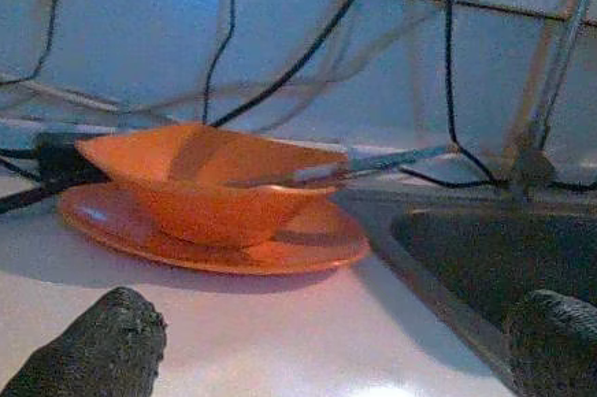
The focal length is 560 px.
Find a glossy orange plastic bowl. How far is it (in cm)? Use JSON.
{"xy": [177, 169], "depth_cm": 47.0}
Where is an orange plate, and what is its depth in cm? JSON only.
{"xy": [323, 238], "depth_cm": 44.8}
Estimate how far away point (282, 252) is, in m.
0.415
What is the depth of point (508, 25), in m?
0.611
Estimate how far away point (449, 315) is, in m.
0.367
